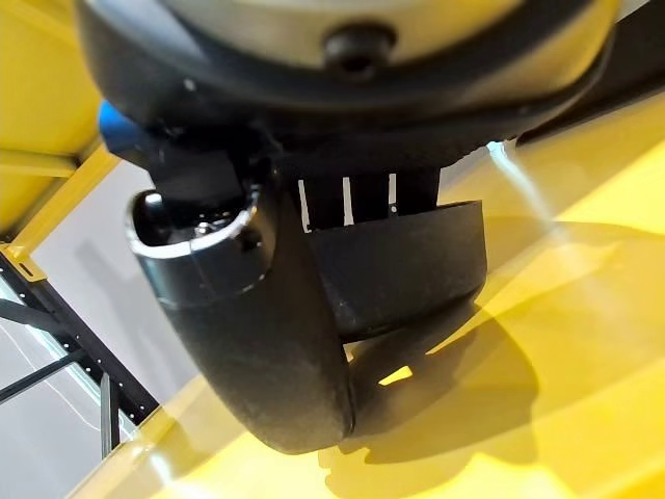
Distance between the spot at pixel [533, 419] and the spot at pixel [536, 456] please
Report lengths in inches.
0.3 inches
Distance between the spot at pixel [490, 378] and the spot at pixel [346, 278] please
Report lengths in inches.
1.9 inches
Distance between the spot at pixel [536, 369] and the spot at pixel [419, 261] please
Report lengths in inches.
1.7 inches
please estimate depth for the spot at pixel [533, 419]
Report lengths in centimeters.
7.1 centimeters
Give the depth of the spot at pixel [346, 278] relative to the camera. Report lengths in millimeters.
93 millimeters
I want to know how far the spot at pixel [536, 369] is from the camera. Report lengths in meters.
0.081 meters
